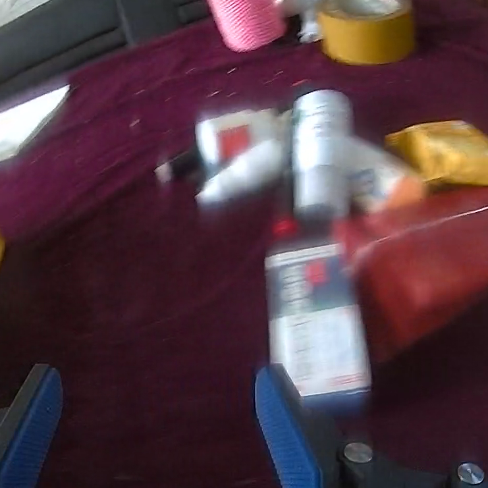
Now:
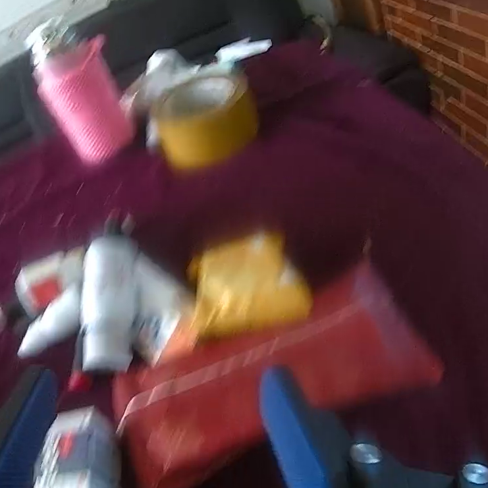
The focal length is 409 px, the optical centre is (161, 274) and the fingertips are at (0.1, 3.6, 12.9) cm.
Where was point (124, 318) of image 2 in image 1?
[343, 167]
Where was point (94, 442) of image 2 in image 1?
[345, 275]
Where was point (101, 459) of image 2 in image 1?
[351, 294]
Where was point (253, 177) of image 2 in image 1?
[423, 81]
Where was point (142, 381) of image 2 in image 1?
[373, 224]
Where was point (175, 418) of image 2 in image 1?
[423, 258]
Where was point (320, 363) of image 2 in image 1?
out of view
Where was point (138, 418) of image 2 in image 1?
[381, 256]
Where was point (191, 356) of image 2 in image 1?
[424, 205]
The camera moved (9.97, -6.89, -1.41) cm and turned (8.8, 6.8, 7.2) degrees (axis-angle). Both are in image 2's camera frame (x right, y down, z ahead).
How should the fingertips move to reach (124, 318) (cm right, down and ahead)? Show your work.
Match in image 1: (343, 167)
Lens distortion: too large to triangulate
Depth ≈ 25.2 cm
Right of the camera = (x − centre x) × depth / focal length = (124 − 161) × 25.2 / 409 = -2.3 cm
Down from the camera = (y − centre y) × depth / focal length = (318 − 274) × 25.2 / 409 = 2.7 cm
Offset = (right, down, depth) − fingertips = (-2.3, 2.7, 25.2) − (0.1, 3.6, 12.9) = (-2.4, -0.9, 12.3) cm
Would closing now pinch that exact spot? no
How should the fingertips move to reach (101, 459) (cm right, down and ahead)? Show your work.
Match in image 1: (351, 294)
Lens distortion: too large to triangulate
Depth ≈ 19.7 cm
Right of the camera ≈ -3.1 cm
Down from the camera ≈ 9.7 cm
Offset = (right, down, depth) − fingertips = (-3.1, 9.7, 19.7) − (0.1, 3.6, 12.9) = (-3.2, 6.1, 6.8) cm
Would closing now pinch that exact spot? no
